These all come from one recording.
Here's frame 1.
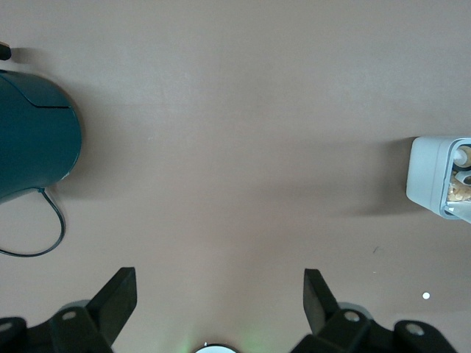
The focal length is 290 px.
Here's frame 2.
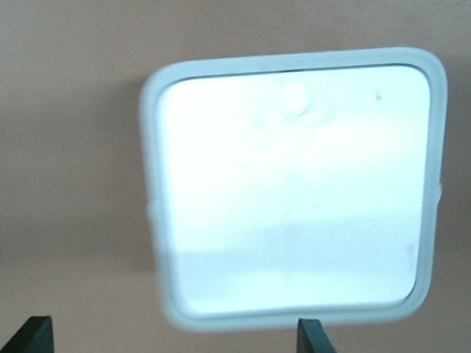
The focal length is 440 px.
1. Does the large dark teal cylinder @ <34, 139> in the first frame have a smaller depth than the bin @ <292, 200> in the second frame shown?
no
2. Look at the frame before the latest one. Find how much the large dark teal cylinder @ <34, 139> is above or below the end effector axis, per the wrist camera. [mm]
99 up
